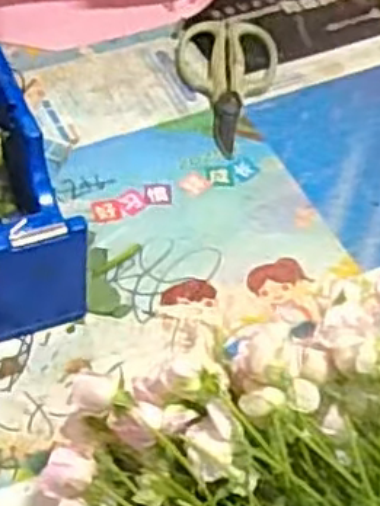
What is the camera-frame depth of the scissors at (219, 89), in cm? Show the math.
Opposite edges: (226, 19), (226, 158)
Real size parallel to the image plane ≈ 12.6 cm
Apparent size = 158 - 19 = 139 px
Focal length ≈ 870 px
Distance = focal length · real size / apparent size = 870 · 12.6 / 139 = 78.9 cm
